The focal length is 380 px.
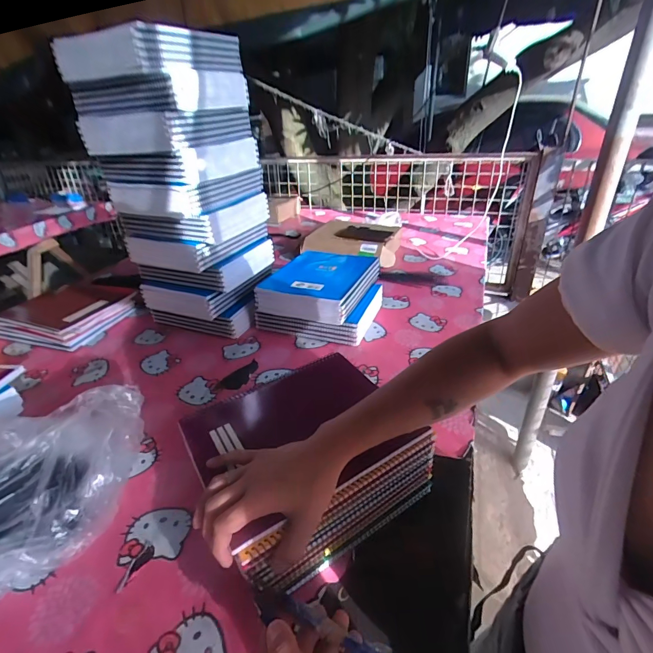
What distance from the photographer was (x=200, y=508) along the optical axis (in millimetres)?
374

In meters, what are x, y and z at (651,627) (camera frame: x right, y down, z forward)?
(0.149, 0.137, 0.172)

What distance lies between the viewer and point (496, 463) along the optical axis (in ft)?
5.430

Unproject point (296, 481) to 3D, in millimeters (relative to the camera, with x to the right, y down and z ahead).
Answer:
(-29, 149, 362)

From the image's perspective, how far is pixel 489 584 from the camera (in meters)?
1.185

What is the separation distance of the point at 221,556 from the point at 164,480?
25.4cm

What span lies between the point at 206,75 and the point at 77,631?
86.2 centimetres

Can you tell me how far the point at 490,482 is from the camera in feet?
5.078

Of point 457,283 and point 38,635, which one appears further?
point 457,283

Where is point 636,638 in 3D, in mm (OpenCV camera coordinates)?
(145, 146, 176)

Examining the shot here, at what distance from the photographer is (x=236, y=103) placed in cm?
76.0

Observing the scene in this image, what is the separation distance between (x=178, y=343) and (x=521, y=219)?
1.605 metres

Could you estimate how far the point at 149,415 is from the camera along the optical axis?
66.5 cm

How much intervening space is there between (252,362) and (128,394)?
26.2 cm

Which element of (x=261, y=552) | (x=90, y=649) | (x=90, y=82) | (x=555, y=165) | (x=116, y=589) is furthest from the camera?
(x=555, y=165)

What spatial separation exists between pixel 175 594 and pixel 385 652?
0.234 meters

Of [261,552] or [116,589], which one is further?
[116,589]

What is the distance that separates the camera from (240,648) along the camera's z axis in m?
0.375

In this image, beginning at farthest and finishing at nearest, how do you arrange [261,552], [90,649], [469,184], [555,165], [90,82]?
[469,184] → [555,165] → [90,82] → [90,649] → [261,552]

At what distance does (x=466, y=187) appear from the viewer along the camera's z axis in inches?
70.72

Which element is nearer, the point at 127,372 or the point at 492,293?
the point at 127,372

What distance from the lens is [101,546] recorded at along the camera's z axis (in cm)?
46.9

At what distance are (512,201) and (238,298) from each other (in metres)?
1.441
